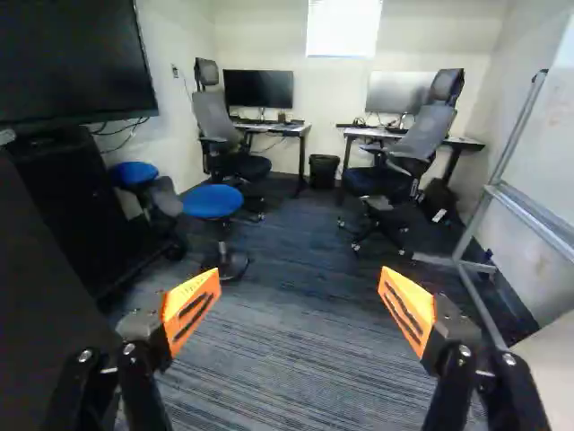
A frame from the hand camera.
Input: depth of the black wastebasket
Measure in feet. Tell me briefly.
Output: Roughly 8.4 ft.
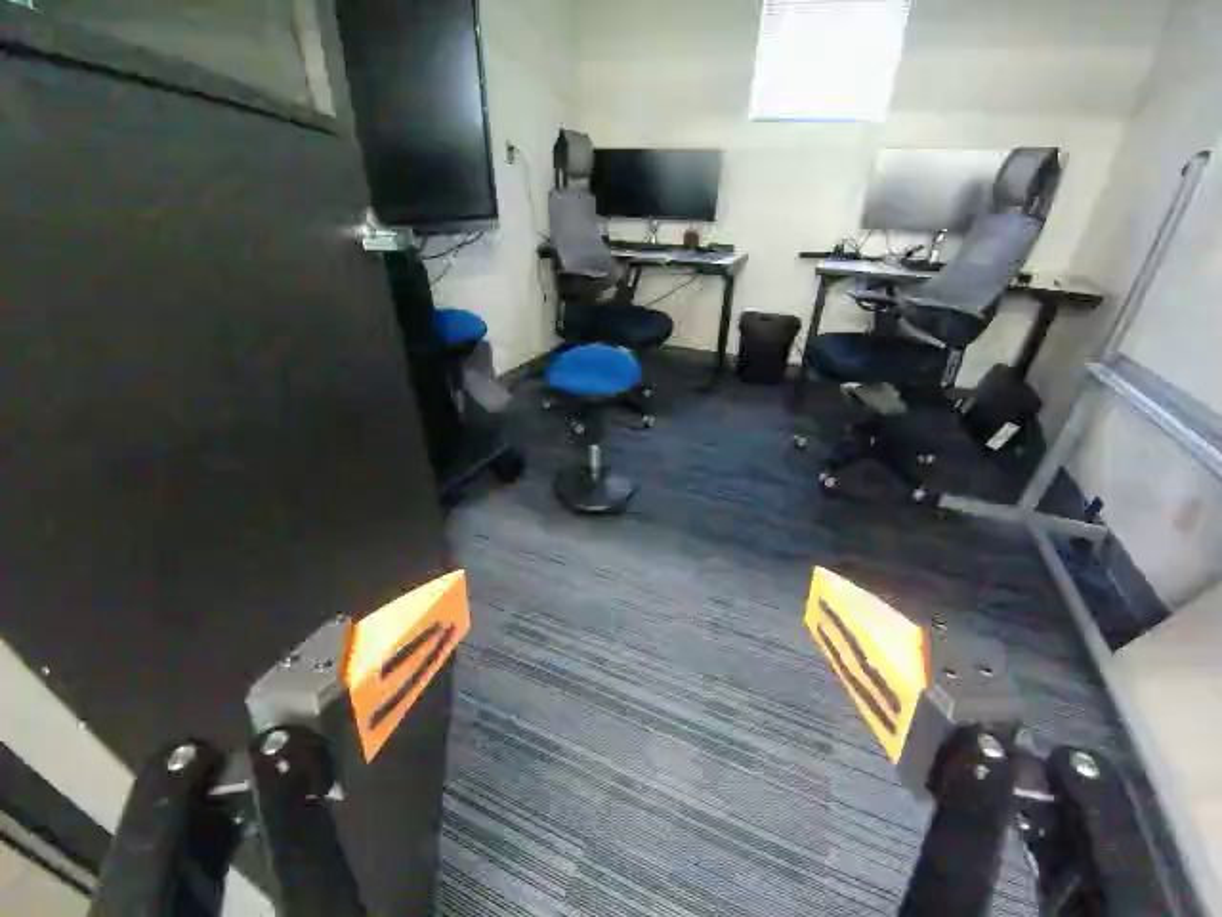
Input: depth of the dark monitor at (638, 182)
Measure in feet. Tell me briefly.
Output: Roughly 8.9 ft.
